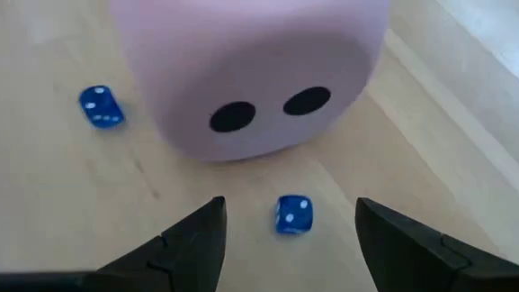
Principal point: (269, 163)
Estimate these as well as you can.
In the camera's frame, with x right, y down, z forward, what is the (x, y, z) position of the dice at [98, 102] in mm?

(-75, -26, 129)

